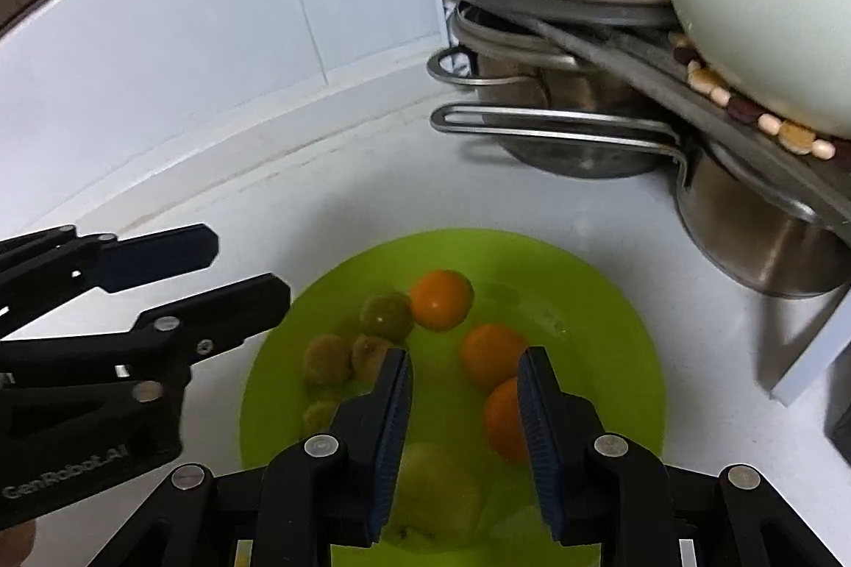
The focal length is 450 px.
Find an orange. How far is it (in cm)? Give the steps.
Pixel: (443, 295)
Opposite edges: (410, 300), (472, 300)
Size in pixels = 472 − 410 = 62 px
Real size ≈ 3.5 cm
Depth = focal length × real size ÷ size in pixels = 450 × 3.5 ÷ 62 = 25.4 cm
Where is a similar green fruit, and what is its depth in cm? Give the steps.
Pixel: (386, 318)
Opposite edges: (362, 307), (413, 323)
Size in pixels = √((413 − 362)² + (323 − 307)²) = 53 px
Real size ≈ 3.0 cm
Depth = focal length × real size ÷ size in pixels = 450 × 3.0 ÷ 53 = 25.5 cm
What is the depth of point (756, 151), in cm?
15.2
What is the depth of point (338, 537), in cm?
6.5
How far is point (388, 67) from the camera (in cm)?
42.4
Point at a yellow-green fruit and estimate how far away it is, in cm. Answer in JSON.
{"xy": [325, 357], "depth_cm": 22.8}
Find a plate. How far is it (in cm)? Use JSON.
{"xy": [533, 288], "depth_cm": 26.2}
